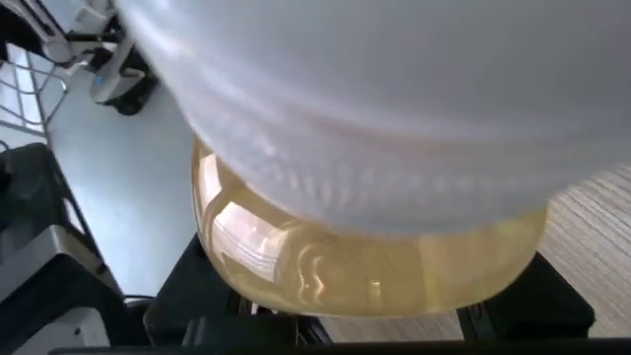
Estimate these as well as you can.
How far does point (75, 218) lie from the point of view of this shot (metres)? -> Approximately 0.506 metres
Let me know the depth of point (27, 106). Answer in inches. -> Approximately 95.0 inches
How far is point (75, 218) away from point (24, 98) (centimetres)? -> Approximately 273.1 centimetres
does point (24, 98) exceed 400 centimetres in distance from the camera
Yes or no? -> No
